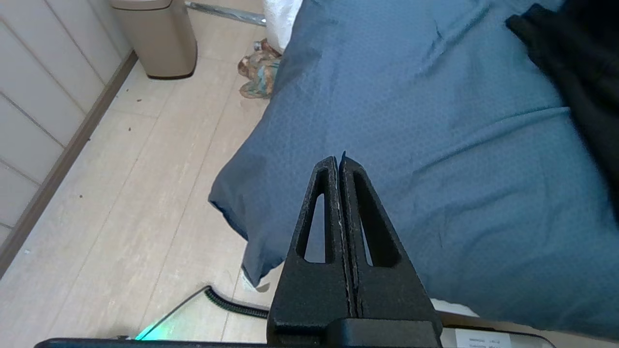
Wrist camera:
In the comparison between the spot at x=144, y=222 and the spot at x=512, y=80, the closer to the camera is the spot at x=512, y=80.
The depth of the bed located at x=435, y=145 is 33.0 cm.
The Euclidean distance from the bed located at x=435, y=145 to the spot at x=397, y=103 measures 6.0 cm.
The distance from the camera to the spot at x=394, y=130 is 33.0 cm.
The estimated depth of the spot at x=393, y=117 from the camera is 33.5 cm.
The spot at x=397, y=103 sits 34.0 cm from the camera.
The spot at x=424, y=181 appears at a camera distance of 32.2 cm.
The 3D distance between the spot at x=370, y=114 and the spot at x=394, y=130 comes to 3.0 cm.
